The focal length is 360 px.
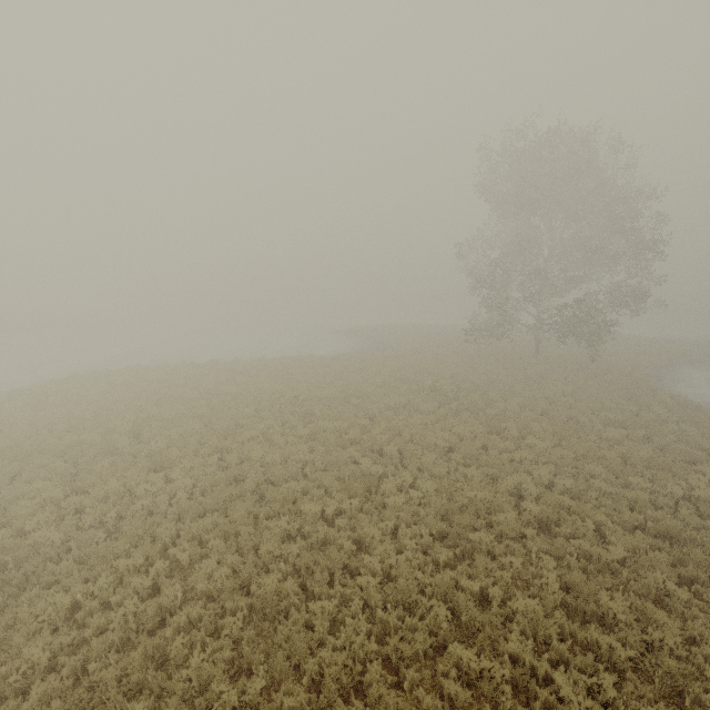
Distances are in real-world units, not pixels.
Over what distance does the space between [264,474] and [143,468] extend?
14.1ft

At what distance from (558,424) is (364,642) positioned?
45.6ft

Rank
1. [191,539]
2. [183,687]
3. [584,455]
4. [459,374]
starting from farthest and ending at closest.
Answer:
1. [459,374]
2. [584,455]
3. [191,539]
4. [183,687]

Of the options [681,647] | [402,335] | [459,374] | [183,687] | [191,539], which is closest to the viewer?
[183,687]

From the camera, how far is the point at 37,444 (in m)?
13.8

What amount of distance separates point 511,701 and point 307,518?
18.6 ft

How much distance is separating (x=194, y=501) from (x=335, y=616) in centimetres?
554

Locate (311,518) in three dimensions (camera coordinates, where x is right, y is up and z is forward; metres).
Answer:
(-1.21, -4.53, 9.84)

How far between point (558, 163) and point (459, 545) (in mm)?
24590

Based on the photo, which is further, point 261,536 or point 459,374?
point 459,374

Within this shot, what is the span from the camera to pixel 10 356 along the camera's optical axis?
32.9 m

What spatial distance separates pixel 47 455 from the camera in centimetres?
1366

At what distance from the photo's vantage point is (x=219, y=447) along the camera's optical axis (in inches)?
553

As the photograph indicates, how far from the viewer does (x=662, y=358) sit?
30.8 m

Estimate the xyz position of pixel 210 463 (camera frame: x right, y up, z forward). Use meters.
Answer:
(-5.30, -3.96, 13.01)

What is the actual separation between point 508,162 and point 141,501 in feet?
96.8

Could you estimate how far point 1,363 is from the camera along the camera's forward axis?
99.7 ft

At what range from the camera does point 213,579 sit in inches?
323

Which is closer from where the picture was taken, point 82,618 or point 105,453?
point 82,618

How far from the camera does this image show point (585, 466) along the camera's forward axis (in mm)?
12867

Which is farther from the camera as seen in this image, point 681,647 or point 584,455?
point 584,455
